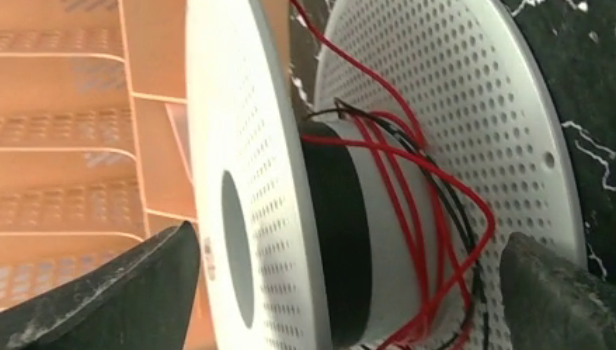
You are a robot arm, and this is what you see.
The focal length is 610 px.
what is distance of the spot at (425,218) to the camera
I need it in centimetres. about 19.1 centimetres
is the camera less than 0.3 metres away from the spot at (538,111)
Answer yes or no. yes
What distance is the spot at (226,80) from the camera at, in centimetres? about 17.3 centimetres
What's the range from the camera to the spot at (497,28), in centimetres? about 15.3 centimetres
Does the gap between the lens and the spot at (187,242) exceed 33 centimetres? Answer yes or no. no
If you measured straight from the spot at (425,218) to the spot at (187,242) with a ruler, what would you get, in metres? about 0.077 metres
